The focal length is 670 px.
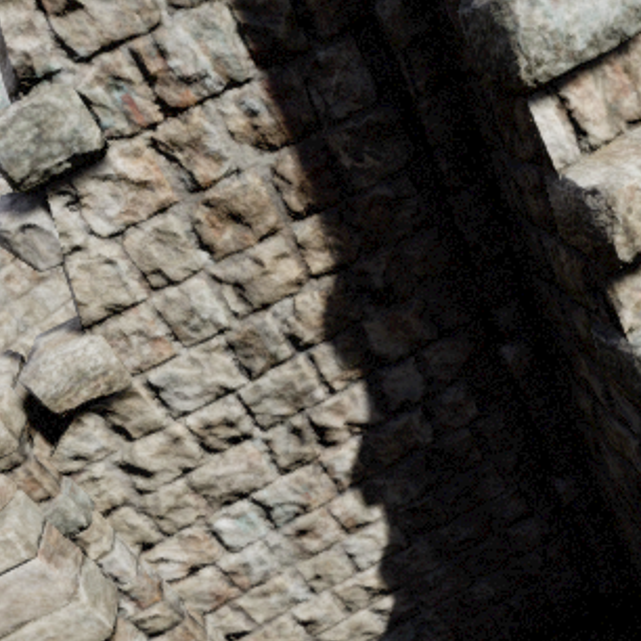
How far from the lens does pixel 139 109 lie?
4993mm

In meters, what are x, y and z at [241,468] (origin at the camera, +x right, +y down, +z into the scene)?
(-0.65, 1.33, 5.92)

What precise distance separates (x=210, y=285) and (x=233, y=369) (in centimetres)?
69

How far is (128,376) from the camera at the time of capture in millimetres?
5437

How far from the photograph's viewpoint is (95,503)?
5.80m

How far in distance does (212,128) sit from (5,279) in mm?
8094

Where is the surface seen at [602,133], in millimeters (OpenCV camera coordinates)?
(1617, -1040, 3835)

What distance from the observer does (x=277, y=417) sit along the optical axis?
5.82 metres

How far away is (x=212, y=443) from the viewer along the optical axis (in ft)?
19.0

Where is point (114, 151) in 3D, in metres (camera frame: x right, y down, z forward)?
(-1.29, -1.04, 5.04)

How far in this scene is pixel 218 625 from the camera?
6.41 metres

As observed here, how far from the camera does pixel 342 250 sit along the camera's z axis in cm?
547

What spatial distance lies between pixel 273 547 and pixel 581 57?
4.73 m

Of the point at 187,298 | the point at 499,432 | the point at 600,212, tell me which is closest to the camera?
the point at 600,212

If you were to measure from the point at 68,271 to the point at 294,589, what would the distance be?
11.5 feet

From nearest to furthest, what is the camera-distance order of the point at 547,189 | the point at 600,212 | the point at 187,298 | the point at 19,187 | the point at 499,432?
the point at 600,212, the point at 547,189, the point at 19,187, the point at 187,298, the point at 499,432

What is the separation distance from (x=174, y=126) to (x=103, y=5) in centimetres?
73

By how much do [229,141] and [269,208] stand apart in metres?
0.50

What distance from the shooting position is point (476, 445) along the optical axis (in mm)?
6250

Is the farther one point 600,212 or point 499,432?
point 499,432

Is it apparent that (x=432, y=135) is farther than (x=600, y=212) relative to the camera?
Yes

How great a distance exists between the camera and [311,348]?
568cm
